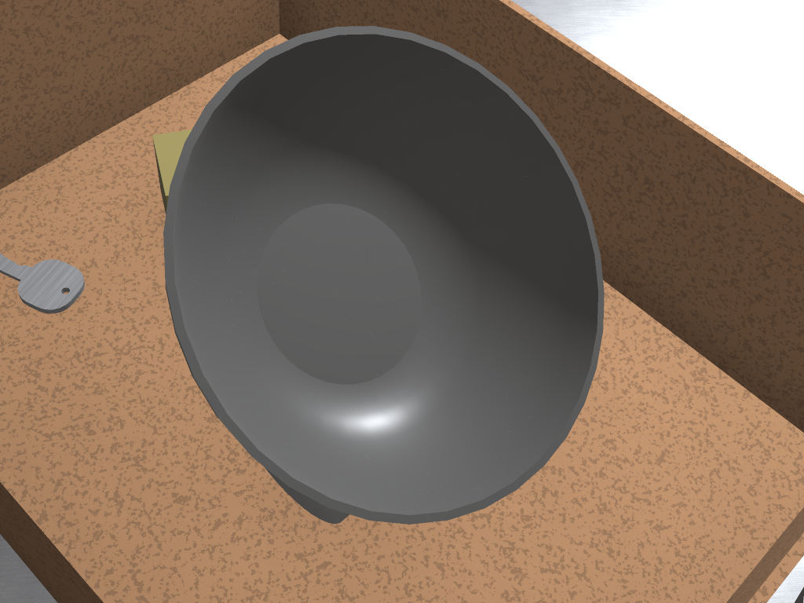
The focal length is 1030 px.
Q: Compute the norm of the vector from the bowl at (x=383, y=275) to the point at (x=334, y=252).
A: 0.9 inches
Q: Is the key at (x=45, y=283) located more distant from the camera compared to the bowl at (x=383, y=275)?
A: yes
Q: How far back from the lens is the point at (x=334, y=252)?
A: 15.8 inches
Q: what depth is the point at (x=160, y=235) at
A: 20.7 inches
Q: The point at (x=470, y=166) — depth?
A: 16.3 inches
